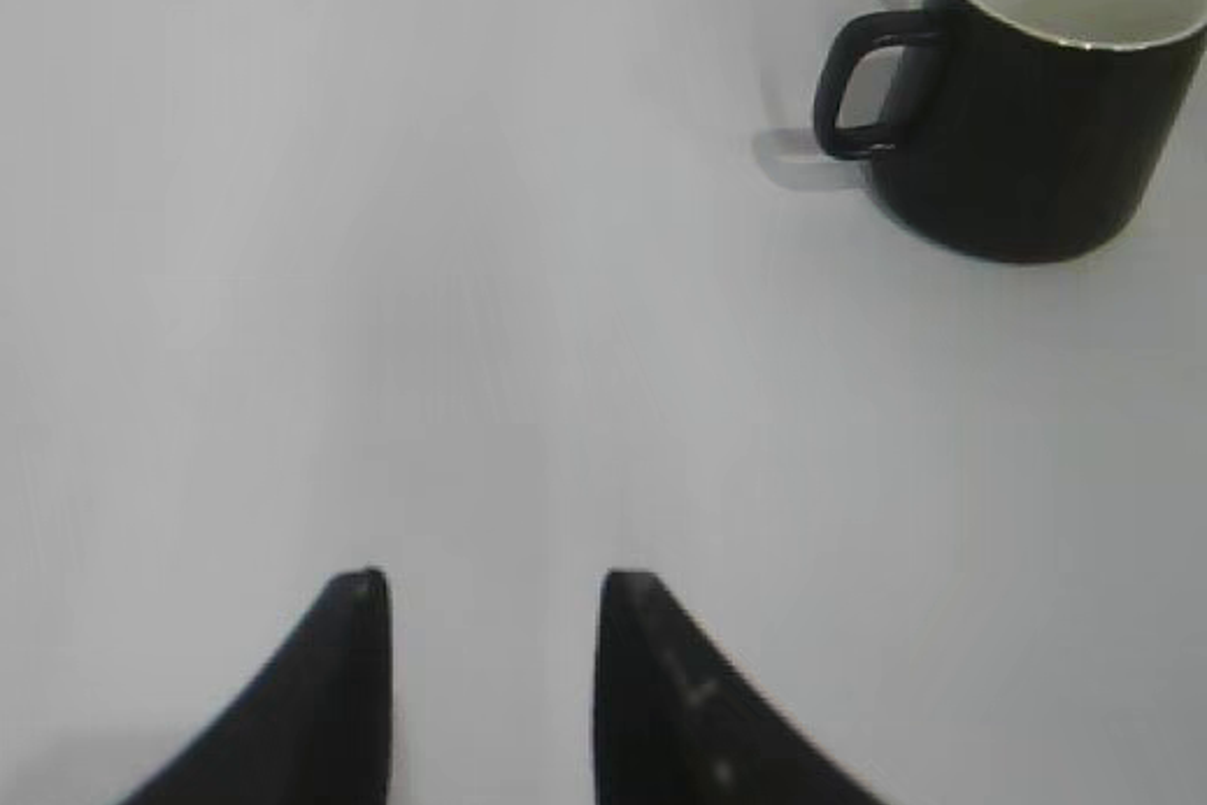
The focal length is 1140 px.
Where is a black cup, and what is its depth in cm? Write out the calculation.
Pixel: (1033, 84)
Opposite edges: (876, 11), (1167, 137)
Span in the image = sqrt((1167 - 876)^2 + (137 - 11)^2) = 317 px
Real span: about 9.3 cm
Depth = focal length * real span / span in the image = 1140 * 9.3 / 317 = 33.4 cm
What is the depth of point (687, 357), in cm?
37.1
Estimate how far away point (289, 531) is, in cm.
33.2
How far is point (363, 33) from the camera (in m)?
0.501
